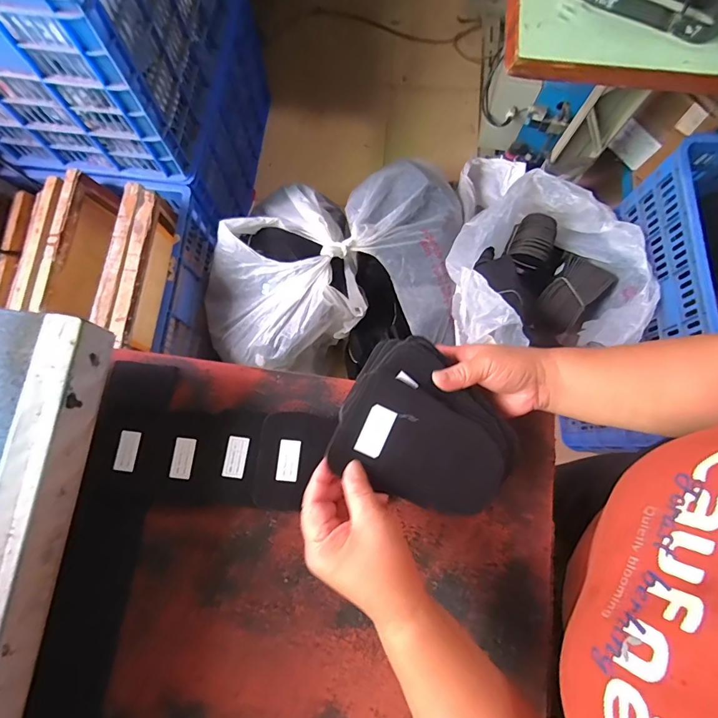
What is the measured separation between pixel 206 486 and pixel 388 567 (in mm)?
216

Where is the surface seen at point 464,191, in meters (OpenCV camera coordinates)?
(0.296, -0.468, 1.156)

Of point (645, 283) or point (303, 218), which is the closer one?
point (645, 283)

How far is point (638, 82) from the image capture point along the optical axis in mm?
663

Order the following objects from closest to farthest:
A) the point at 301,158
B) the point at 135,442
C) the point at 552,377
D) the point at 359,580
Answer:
the point at 359,580 → the point at 552,377 → the point at 135,442 → the point at 301,158

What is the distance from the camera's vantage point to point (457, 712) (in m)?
0.281

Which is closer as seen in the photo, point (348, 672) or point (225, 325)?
point (348, 672)

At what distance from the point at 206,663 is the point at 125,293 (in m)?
0.667

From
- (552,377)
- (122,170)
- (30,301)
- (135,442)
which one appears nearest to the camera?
(552,377)

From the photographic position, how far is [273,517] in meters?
0.429

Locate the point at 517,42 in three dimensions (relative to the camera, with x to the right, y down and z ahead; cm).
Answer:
(24.7, -49.5, 64.6)

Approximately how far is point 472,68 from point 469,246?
98.1cm

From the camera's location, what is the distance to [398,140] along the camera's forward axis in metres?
1.581

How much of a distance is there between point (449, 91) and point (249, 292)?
3.604 feet

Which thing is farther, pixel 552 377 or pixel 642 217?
pixel 642 217

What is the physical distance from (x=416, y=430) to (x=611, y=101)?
102.4 centimetres

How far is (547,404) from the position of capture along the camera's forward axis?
15.35 inches

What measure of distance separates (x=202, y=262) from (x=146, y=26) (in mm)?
489

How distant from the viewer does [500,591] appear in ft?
1.362

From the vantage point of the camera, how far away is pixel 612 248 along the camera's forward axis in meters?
0.909

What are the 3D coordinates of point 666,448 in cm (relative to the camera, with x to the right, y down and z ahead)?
(22.6, 6.6, 30.3)

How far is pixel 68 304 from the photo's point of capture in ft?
2.845

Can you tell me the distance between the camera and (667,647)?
0.214 metres
